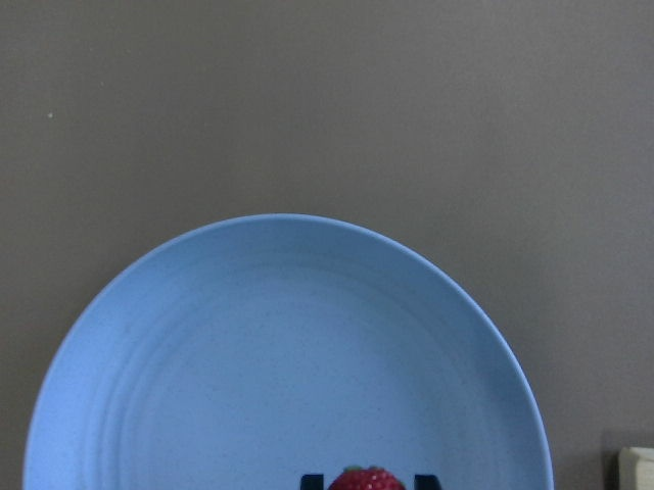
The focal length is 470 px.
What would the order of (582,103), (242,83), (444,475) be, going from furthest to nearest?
(242,83) > (582,103) > (444,475)

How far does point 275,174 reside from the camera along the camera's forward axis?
0.802ft

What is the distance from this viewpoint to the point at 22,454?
0.238m

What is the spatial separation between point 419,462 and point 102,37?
0.282 meters

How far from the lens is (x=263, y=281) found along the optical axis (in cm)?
22.9

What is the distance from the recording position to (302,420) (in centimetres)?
22.1

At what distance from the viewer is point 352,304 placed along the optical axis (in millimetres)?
225

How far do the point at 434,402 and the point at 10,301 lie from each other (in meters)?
0.224

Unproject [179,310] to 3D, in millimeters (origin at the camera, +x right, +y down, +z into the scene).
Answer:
(-73, 33, 230)

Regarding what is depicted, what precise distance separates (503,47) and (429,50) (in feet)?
0.121

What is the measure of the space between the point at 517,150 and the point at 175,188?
0.175 metres

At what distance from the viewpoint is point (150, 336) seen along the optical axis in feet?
0.755

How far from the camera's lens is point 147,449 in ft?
0.741

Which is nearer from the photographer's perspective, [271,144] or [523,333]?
[523,333]

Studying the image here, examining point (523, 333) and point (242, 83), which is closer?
point (523, 333)

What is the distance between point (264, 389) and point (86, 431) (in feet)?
0.274

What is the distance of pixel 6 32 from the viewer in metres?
0.279

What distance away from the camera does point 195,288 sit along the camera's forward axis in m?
0.229

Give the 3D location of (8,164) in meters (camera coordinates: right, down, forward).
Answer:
(-0.179, -0.044, 0.264)

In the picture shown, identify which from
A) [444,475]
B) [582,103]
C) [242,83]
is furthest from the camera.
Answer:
[242,83]

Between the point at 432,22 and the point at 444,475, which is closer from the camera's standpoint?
the point at 444,475

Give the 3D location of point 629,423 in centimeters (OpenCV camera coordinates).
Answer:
(13.3, 7.9, 20.7)

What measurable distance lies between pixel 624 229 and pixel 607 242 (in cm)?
1.0
